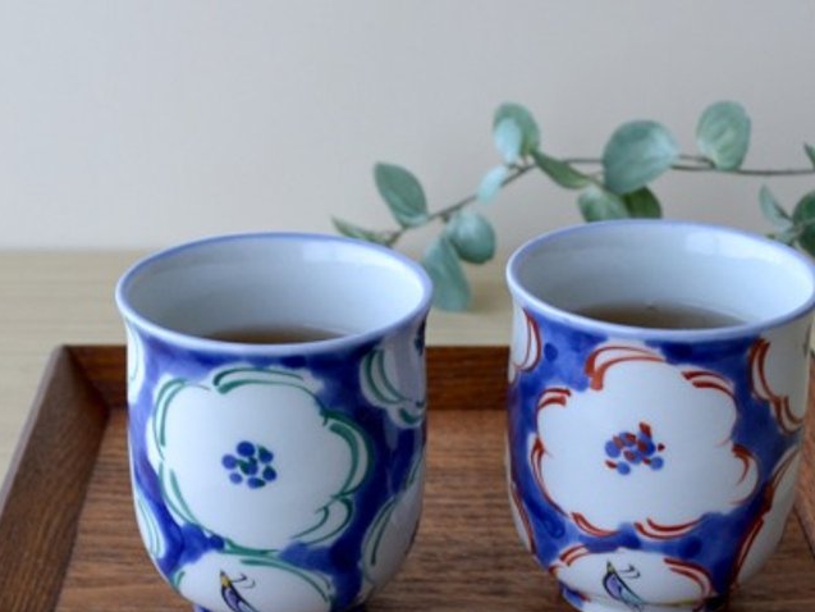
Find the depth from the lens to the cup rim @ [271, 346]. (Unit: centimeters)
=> 50.7
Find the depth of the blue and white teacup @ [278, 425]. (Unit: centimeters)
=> 51.7
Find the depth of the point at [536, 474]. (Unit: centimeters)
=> 55.0
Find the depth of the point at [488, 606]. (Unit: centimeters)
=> 57.8
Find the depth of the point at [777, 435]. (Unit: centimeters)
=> 53.2
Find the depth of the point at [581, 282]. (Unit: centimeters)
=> 56.7
